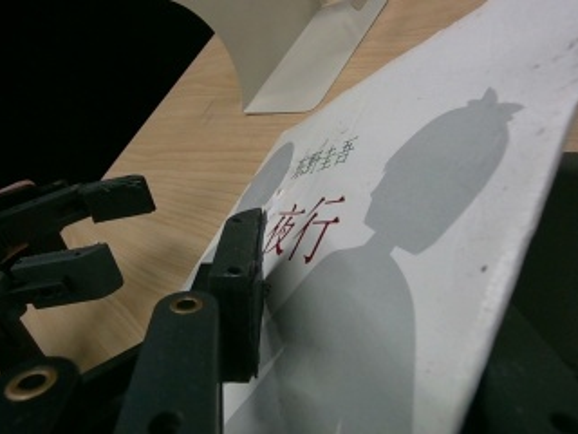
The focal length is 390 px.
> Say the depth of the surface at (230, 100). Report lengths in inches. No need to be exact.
15 inches
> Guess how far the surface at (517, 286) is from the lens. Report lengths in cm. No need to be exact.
13 centimeters
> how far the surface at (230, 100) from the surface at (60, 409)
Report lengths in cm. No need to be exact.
36 centimeters
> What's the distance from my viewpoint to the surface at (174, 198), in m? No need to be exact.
0.33 meters
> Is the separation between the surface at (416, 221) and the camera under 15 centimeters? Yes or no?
yes
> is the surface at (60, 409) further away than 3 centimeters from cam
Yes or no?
yes
